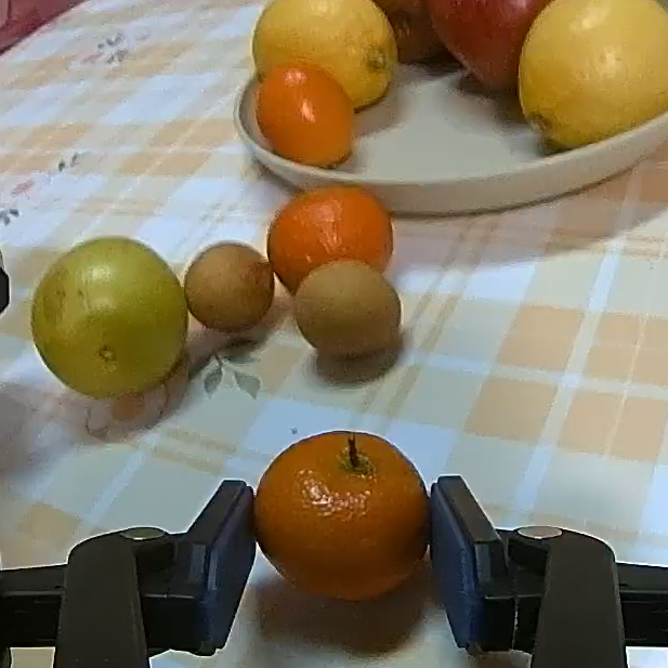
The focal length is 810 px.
Prompt: If the beige plate at (435,148) gets towed away from the middle of the image, which side goes last, right or left?
Response: left

Prompt: From which side should air be blown at the beige plate at (435,148) to move it toward the photo's middle, left or right?
Response: right

Prompt: Cropping in from just one edge, from which edge, bottom or top, would the tangerine at (339,506) survive longer than the kiwi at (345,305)?
Response: top

